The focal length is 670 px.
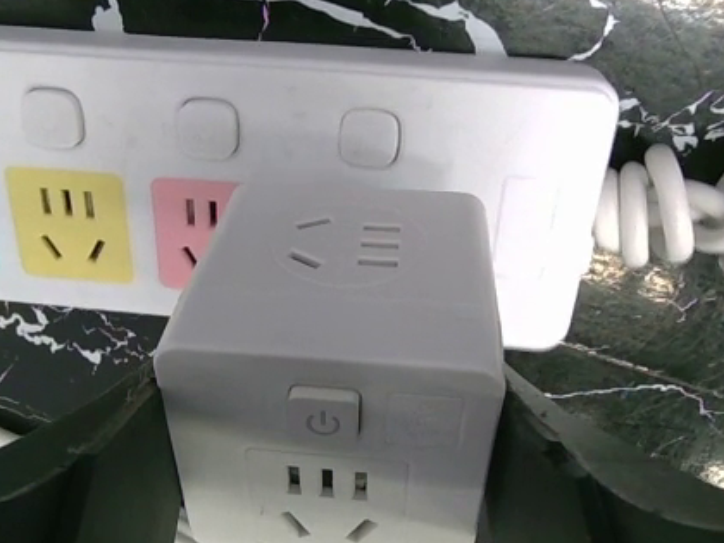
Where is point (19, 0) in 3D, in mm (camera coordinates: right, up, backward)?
(-99, 78, -192)

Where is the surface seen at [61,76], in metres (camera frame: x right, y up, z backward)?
(-0.077, 0.050, -0.170)

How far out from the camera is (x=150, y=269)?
19.4cm

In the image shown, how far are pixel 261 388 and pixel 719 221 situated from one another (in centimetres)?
13.4

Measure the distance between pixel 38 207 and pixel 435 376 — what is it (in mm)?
134

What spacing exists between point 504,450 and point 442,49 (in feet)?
0.387

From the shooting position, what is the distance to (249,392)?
113mm

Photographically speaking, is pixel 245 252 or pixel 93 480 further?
pixel 245 252

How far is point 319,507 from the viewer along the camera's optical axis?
0.125 m

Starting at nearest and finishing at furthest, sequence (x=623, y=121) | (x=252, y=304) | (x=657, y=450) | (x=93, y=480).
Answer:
(x=93, y=480), (x=252, y=304), (x=623, y=121), (x=657, y=450)

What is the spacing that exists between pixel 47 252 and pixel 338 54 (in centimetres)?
10.2

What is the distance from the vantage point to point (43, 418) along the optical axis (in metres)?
0.263

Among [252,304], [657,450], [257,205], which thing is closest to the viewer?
[252,304]

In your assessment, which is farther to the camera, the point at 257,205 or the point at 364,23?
the point at 364,23

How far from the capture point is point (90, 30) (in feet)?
0.635

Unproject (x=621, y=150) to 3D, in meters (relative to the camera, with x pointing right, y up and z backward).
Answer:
(0.076, 0.035, -0.199)

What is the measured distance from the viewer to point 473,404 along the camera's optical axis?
0.112 meters

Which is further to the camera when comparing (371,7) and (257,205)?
(371,7)

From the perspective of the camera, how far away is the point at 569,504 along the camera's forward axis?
88mm

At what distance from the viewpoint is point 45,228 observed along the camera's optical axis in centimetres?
19.0

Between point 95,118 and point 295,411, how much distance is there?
106 mm

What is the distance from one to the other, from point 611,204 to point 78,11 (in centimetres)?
16.0

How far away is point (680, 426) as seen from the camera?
24.3 centimetres
